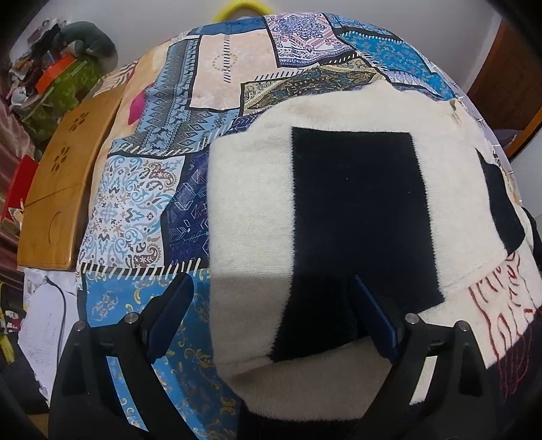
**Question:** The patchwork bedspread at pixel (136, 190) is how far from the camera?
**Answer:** 0.191 meters.

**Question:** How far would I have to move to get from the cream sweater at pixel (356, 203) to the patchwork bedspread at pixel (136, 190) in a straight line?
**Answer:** 0.212 meters.

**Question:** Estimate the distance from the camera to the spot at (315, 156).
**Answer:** 0.137 meters.

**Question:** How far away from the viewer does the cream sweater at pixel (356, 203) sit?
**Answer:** 0.122 meters.

